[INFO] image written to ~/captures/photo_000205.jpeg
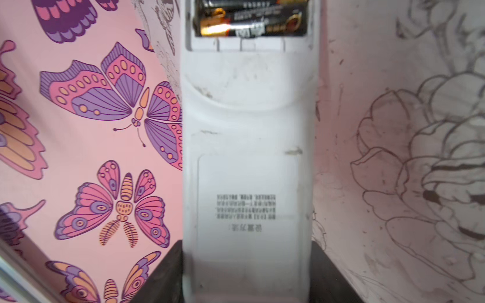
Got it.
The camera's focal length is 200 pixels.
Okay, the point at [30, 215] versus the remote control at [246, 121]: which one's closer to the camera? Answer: remote control at [246, 121]
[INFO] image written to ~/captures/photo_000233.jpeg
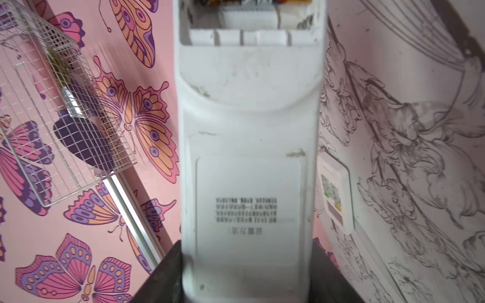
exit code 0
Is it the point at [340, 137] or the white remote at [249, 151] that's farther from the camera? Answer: point at [340, 137]
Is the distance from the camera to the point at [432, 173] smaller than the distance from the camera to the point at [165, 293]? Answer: nope
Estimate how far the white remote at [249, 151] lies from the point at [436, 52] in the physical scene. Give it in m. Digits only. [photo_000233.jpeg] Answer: 0.123
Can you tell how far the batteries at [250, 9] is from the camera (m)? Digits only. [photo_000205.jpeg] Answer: 0.076
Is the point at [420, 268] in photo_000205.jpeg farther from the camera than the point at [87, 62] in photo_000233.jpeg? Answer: nope
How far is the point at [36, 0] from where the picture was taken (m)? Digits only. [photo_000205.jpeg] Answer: 0.331
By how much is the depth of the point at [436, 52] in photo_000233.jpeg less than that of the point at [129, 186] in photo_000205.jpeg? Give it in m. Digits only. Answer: 0.350
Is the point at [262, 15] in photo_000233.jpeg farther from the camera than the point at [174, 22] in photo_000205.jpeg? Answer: nope
